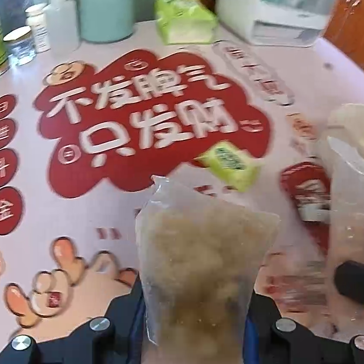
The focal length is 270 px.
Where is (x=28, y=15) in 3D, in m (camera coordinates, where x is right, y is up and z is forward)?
(-0.299, 0.335, 0.380)

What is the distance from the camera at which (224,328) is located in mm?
84

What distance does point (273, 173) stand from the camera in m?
0.331

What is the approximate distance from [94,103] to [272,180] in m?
0.272

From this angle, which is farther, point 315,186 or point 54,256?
point 315,186

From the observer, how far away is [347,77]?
1.749ft

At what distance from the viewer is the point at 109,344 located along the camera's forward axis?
69mm

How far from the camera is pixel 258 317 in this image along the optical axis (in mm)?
78

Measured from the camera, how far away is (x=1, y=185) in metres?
0.281

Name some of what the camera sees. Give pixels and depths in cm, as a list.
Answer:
- teal canister (105, 8): 40.7 cm
- green tissue pack (185, 20): 44.7 cm

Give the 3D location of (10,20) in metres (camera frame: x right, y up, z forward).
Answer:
(-0.346, 0.338, 0.381)

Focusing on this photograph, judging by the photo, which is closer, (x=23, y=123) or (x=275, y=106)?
(x=23, y=123)

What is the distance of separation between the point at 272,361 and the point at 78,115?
371 millimetres

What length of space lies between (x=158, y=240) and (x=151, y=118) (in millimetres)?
294

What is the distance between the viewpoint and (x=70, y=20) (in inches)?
16.00

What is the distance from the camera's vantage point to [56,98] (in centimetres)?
37.0

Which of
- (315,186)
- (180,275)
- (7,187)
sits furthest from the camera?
(315,186)

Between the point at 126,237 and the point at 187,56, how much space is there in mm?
359
